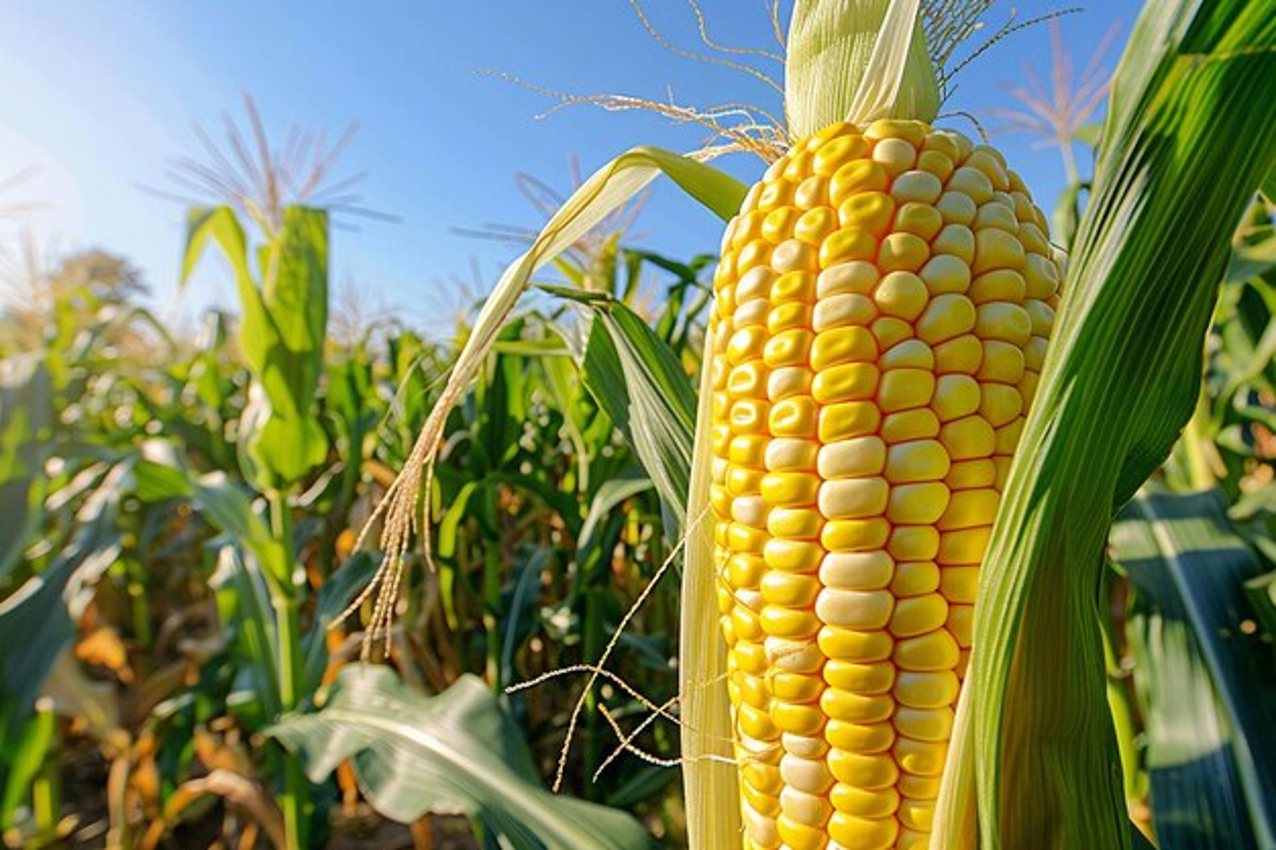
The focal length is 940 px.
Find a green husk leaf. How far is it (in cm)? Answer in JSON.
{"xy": [512, 290], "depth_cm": 15.0}
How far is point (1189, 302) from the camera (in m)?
0.10
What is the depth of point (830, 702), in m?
0.12
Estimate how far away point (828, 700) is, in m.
0.12
